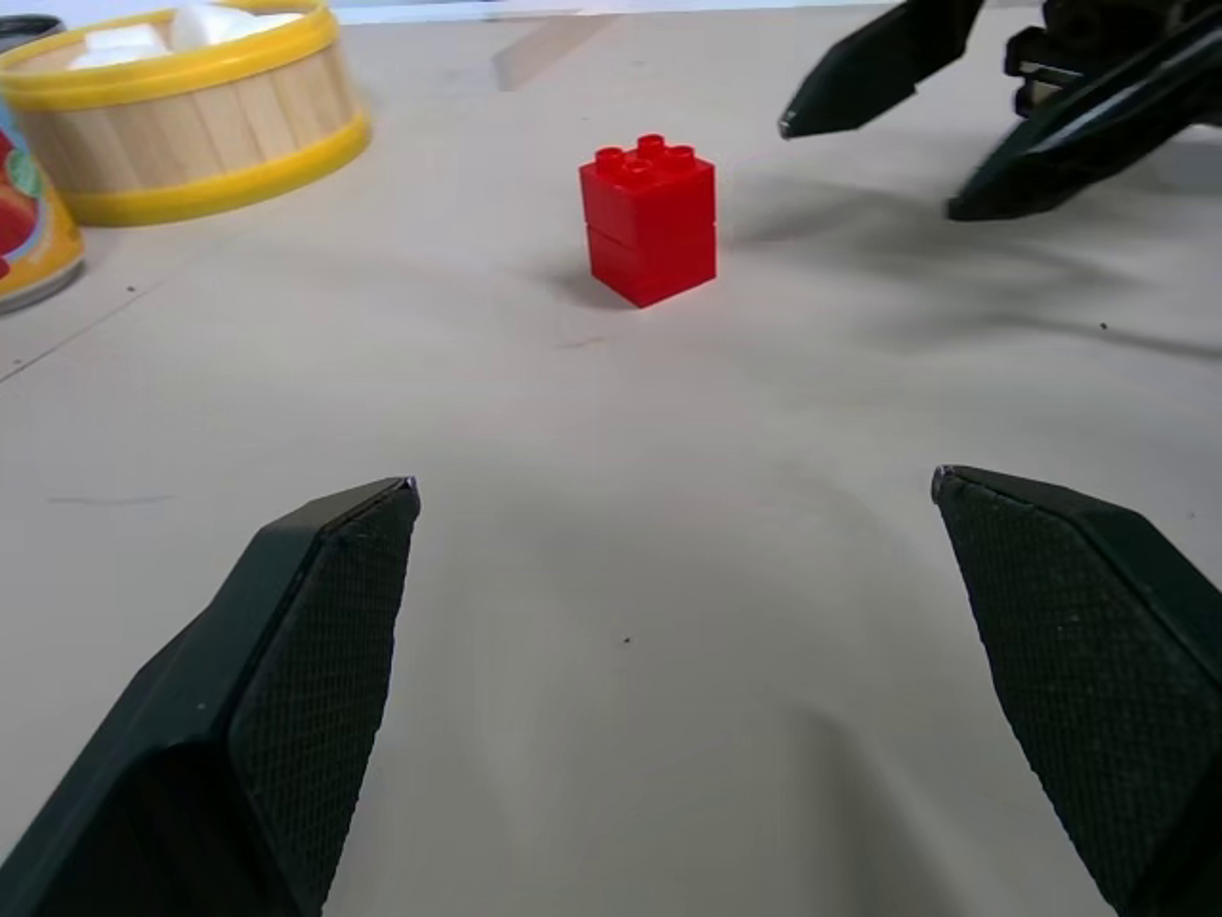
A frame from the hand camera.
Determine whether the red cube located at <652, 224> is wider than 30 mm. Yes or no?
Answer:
yes
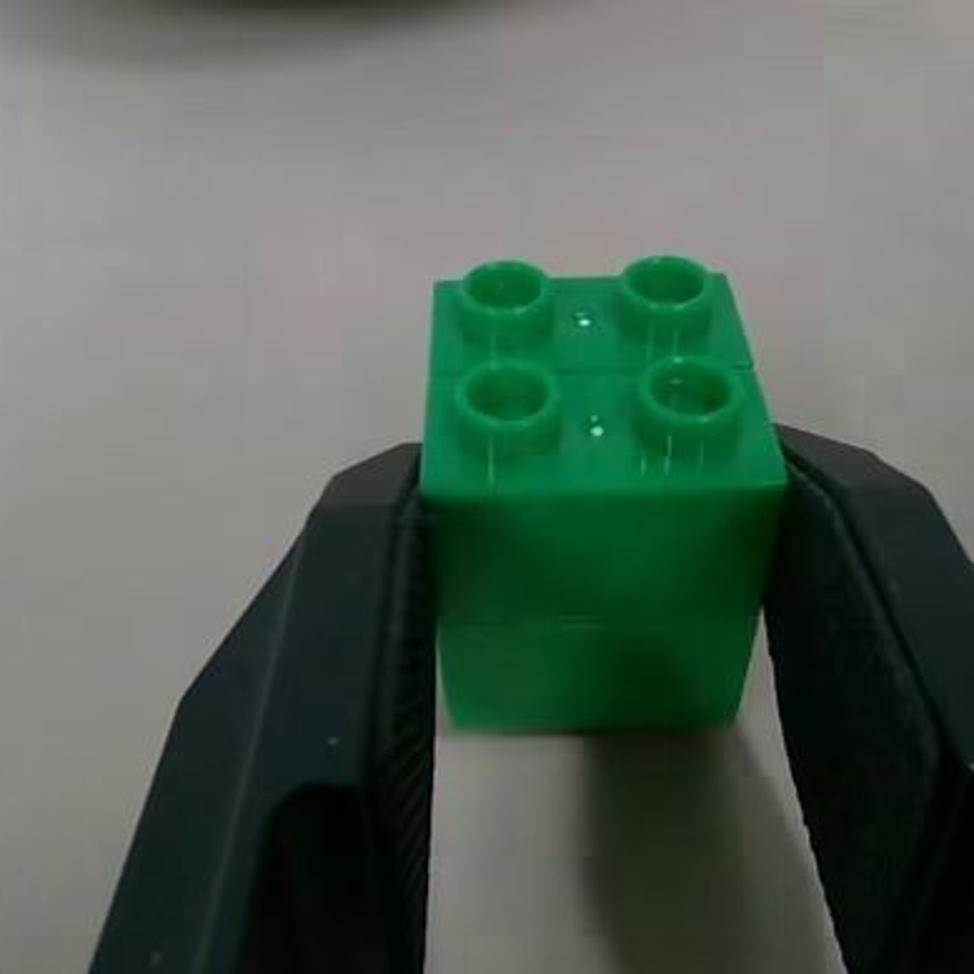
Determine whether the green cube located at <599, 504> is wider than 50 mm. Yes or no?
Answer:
no
